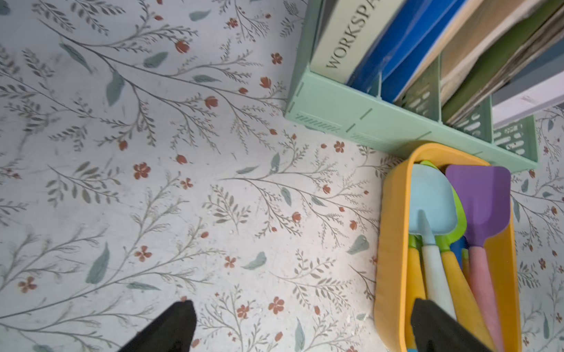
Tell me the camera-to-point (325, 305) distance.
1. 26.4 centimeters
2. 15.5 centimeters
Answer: 1
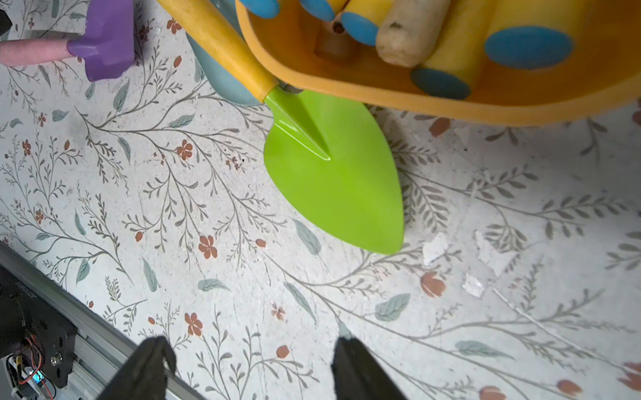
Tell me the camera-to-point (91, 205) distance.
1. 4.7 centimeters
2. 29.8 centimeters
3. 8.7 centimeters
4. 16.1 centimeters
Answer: 2
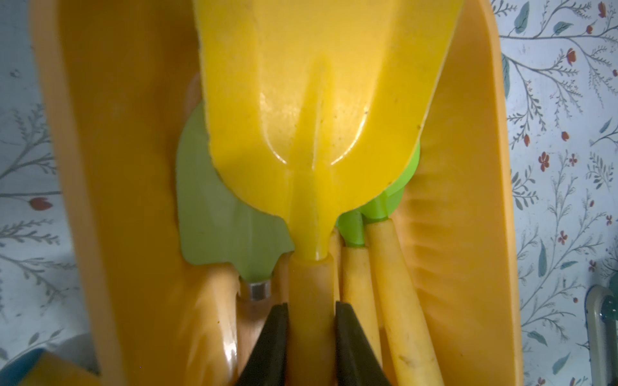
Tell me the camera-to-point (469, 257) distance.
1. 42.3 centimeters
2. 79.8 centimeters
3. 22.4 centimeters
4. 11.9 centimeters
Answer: 4
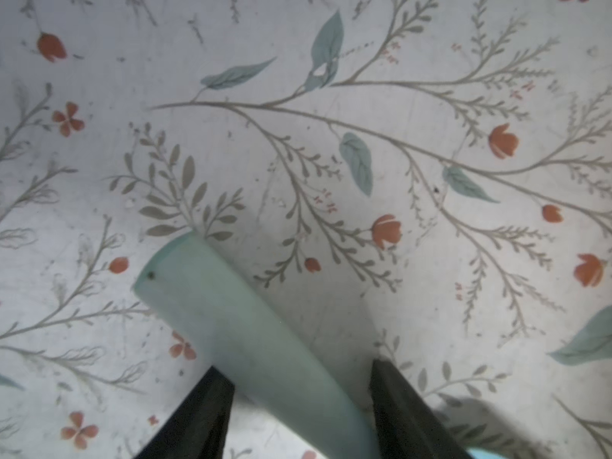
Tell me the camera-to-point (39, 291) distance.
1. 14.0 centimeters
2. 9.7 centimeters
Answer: 2
